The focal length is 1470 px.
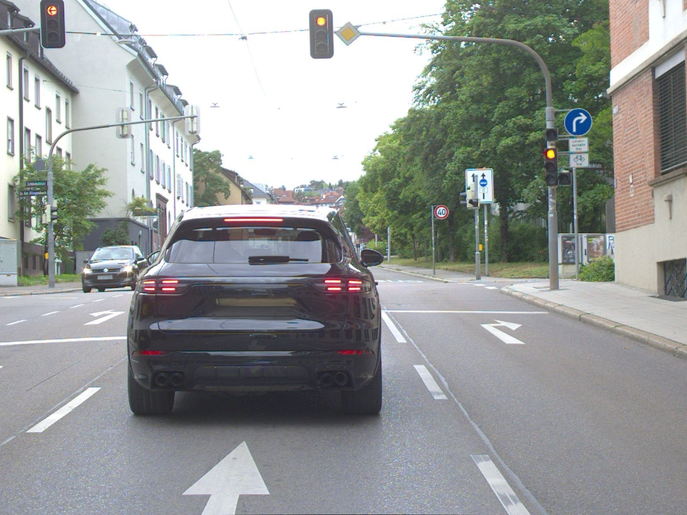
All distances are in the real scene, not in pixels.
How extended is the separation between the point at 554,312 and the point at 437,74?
156 ft

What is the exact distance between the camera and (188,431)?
10844 mm

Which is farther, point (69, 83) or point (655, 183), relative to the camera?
point (69, 83)

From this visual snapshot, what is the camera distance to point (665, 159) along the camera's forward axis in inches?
1113

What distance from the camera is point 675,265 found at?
91.6ft

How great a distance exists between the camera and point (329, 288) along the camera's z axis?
10.7 meters

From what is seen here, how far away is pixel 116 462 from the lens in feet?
31.3

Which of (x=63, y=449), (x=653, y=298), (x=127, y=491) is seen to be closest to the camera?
(x=127, y=491)

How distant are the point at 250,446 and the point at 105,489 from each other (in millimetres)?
1772

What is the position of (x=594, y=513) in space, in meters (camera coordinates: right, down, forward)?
(1.35, 1.37, 7.92)

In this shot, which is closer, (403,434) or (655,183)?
(403,434)

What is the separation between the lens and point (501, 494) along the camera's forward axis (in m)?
8.48

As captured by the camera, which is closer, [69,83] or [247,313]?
[247,313]

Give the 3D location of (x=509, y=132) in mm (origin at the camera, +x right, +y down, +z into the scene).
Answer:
(6089, -4546, 54007)

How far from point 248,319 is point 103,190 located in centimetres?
5598

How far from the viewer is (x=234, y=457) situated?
9867mm

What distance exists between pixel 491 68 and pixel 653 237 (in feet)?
90.1

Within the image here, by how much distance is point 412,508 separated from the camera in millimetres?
8100

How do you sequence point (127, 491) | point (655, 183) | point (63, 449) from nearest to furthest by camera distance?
point (127, 491) → point (63, 449) → point (655, 183)

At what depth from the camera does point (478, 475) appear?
9.08 metres

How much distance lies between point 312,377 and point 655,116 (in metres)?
20.0

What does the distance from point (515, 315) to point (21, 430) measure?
15.3 meters

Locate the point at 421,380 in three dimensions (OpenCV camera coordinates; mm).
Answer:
(759, 1195, 14343)
